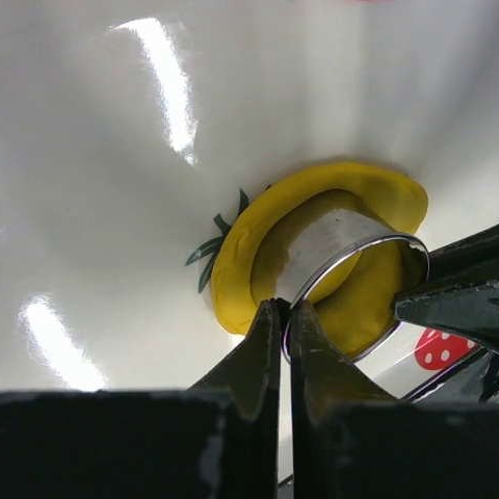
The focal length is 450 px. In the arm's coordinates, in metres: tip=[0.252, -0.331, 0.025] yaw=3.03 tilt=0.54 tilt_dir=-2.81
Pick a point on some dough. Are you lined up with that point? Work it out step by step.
Dough: pixel (255, 239)
Where the gripper would land: (267, 281)
Error right in the image ≈ -0.001 m
Error up in the image ≈ 0.015 m
Image right, in the arm's axes = (cos(yaw), sin(yaw)) = (cos(3.03), sin(3.03)) = (-0.994, 0.111)
Image up, in the arm's axes = (-sin(yaw), cos(yaw)) = (-0.111, -0.994)
Move = error right * image right + error up * image up = -0.001 * (-0.994, 0.111) + 0.015 * (-0.111, -0.994) = (-0.001, -0.015) m
New position = tip + move = (0.252, -0.331) + (-0.001, -0.015) = (0.251, -0.346) m
Length of the move = sqrt((-0.001)^2 + (-0.015)^2) = 0.015 m
Lined up (within 0.02 m)? 0.015 < 0.02, so yes
